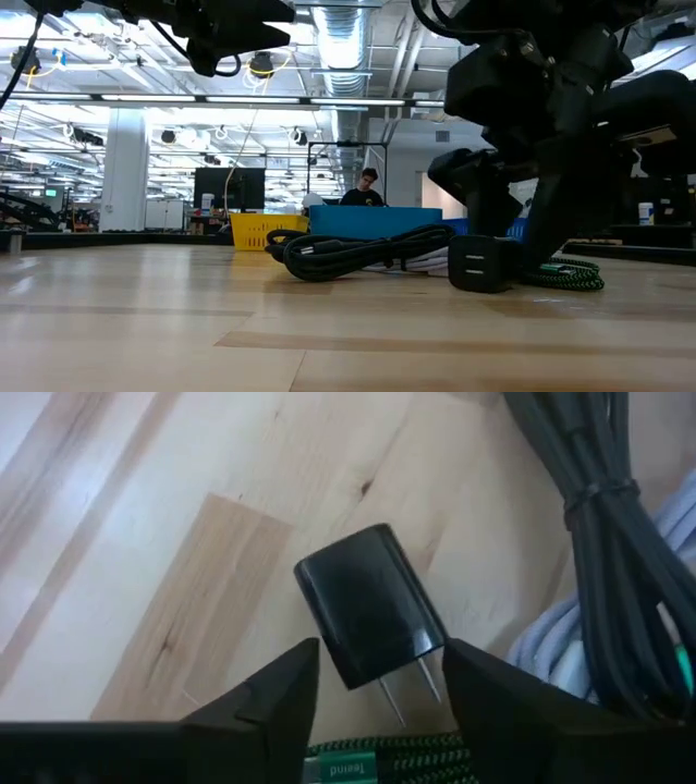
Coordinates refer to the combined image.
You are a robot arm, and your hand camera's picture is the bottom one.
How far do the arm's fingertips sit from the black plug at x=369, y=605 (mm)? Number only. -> 16
